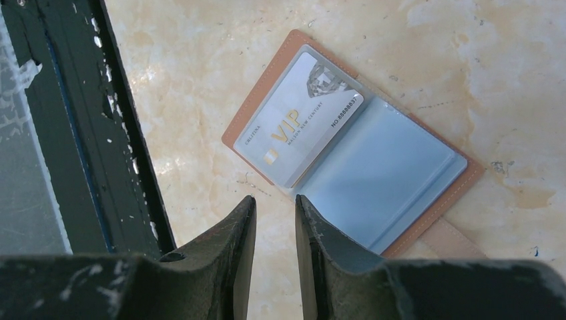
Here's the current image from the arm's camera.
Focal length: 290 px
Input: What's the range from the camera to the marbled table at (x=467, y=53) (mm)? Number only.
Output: 178
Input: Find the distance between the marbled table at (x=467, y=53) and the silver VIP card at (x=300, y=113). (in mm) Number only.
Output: 111
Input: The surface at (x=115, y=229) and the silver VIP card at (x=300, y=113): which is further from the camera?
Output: surface at (x=115, y=229)
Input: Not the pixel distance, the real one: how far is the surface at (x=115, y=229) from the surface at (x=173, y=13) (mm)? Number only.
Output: 214
